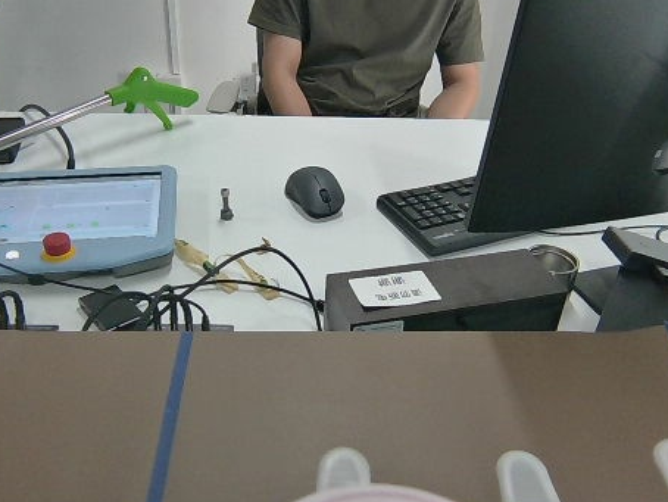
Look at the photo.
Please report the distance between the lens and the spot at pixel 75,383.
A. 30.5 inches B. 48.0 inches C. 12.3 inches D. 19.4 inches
D. 19.4 inches
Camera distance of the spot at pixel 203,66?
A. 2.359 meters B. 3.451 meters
A. 2.359 meters
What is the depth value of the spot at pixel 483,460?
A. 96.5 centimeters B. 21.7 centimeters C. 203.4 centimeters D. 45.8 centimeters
D. 45.8 centimeters
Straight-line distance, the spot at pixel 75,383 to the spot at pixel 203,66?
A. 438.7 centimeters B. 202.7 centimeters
B. 202.7 centimeters
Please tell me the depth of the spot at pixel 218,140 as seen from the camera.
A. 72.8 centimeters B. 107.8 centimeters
B. 107.8 centimeters
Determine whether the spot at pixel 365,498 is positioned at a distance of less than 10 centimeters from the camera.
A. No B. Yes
A. No
